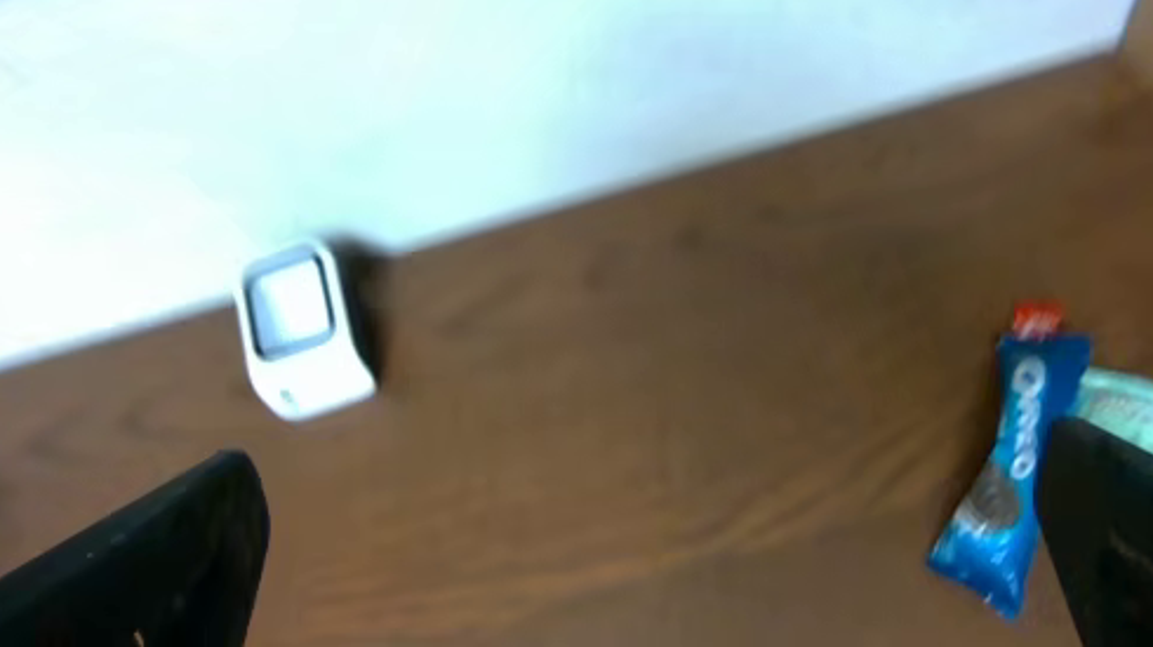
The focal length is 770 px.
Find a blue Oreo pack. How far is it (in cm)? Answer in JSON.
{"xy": [984, 544], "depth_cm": 48.5}
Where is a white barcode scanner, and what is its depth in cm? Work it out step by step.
Position in the image: (304, 321)
Edge pixels: (277, 253), (329, 409)
Apparent size = √((329 − 277)² + (409 − 253)²) = 164 px
Physical size ≈ 14.1 cm
Depth = focal length × physical size ÷ apparent size = 770 × 14.1 ÷ 164 = 66.2 cm
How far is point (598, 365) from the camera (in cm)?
64.6
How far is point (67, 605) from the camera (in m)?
0.06
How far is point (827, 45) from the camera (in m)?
0.67
